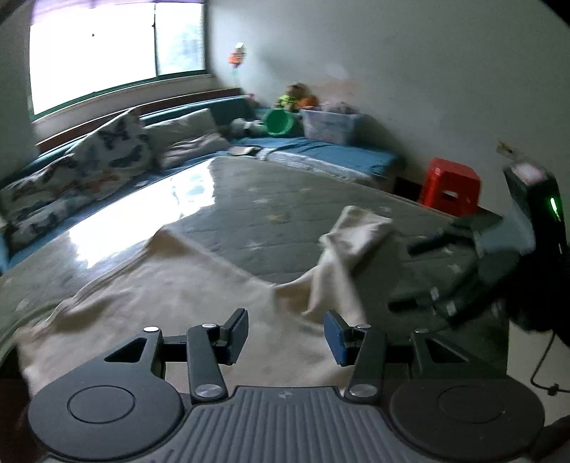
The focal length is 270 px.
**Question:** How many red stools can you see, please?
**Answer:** There is one red stool.

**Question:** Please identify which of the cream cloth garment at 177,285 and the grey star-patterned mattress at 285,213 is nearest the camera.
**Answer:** the cream cloth garment

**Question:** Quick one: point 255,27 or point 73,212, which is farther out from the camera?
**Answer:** point 255,27

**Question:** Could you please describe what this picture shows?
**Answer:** A cream garment lies spread out on a grey star-patterned mattress, with black gripper fingers in the foreground, another black gripper on the right, and a window and assorted household items in the background.

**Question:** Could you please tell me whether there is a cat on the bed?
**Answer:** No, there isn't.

